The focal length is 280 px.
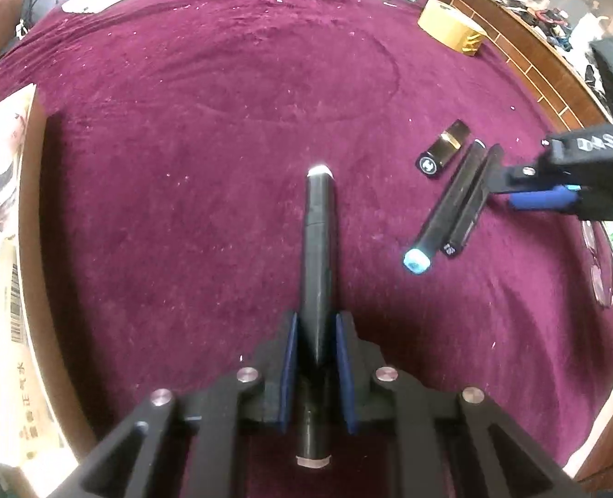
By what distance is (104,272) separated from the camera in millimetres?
115

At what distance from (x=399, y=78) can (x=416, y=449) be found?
11.14 inches

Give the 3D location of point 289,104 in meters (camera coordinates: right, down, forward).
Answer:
(-0.013, -0.101, 0.180)

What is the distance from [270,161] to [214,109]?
0.060 m

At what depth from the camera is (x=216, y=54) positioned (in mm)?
190

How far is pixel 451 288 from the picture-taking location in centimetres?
15.1

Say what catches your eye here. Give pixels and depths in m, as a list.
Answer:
- burgundy cloth (225, 119): 0.164 m
- long black pen (320, 249): 0.131 m
- short black-and-gold lipstick (444, 148): 0.177 m
- flat black tube (471, 207): 0.164 m

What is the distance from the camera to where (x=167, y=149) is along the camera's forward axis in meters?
0.148

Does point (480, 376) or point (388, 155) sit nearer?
point (480, 376)

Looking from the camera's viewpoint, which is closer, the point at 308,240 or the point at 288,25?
the point at 308,240

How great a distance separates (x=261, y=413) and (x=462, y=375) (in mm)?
122

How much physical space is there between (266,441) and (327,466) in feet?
0.104

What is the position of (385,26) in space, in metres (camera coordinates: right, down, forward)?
(0.101, -0.294, 0.277)

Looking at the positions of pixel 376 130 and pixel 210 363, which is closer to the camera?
pixel 210 363

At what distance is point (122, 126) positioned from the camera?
0.147m

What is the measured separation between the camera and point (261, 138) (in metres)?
0.164

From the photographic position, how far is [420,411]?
0.061 meters

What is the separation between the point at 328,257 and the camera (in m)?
0.130
